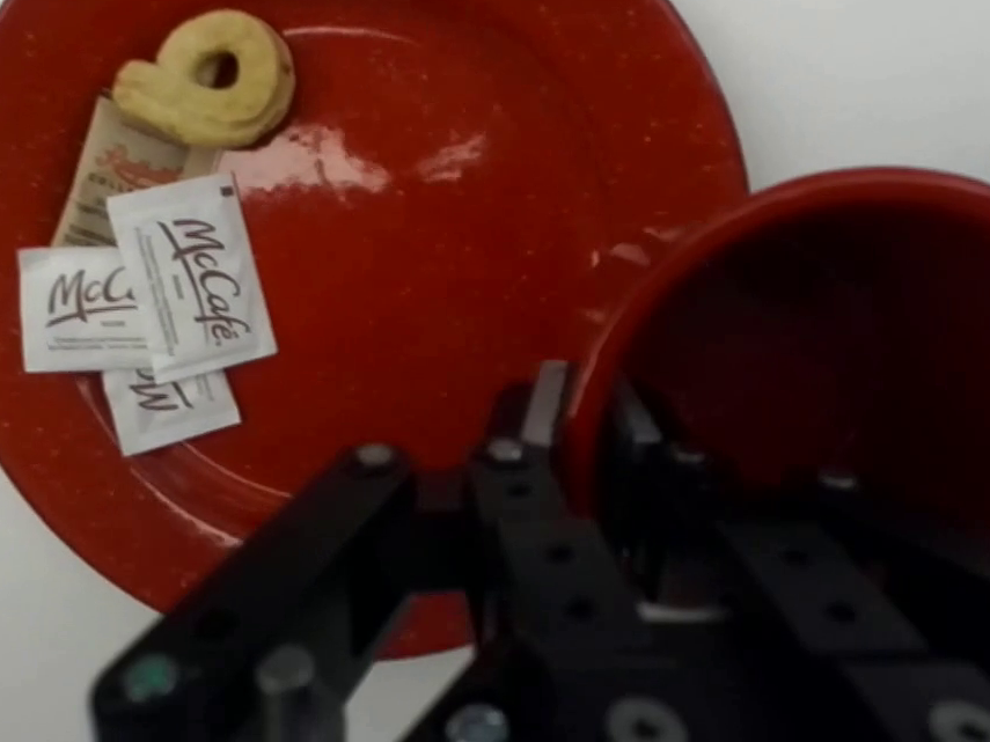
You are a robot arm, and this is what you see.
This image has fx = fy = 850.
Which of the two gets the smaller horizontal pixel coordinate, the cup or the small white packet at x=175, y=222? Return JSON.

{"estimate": "the small white packet"}

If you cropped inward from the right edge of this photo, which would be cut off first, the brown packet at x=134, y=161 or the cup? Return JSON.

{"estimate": "the cup"}

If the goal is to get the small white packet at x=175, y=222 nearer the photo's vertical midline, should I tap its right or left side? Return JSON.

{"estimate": "left"}

